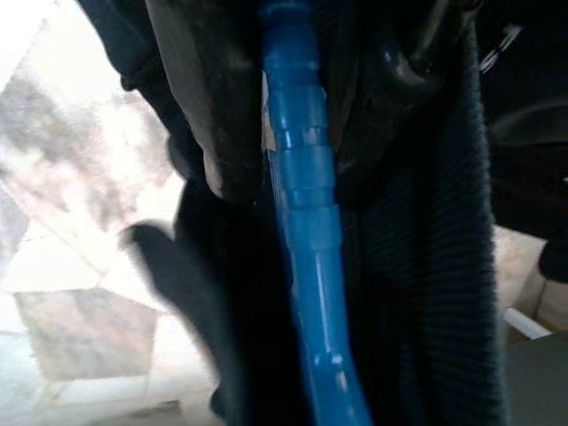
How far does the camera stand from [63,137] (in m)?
0.655

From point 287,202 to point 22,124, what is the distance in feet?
2.475

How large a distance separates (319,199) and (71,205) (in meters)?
0.775

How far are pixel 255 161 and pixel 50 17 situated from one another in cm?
71.8

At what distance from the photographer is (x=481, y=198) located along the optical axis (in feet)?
0.197

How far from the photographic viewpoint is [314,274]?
0.221ft

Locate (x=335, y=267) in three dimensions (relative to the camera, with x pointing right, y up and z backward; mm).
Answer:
(10, -10, -68)

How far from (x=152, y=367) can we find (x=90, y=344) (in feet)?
0.537

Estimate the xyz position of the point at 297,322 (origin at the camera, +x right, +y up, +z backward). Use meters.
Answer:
(0.003, -0.021, -0.071)

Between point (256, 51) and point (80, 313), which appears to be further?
point (80, 313)

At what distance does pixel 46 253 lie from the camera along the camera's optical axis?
72.7 cm

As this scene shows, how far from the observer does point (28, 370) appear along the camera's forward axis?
812 millimetres

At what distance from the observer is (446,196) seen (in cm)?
6.6

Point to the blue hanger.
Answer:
(302, 204)

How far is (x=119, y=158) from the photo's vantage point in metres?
0.698

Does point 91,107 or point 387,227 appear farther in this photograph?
point 91,107

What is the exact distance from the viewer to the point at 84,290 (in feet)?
2.566

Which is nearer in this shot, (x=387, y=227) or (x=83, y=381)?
(x=387, y=227)
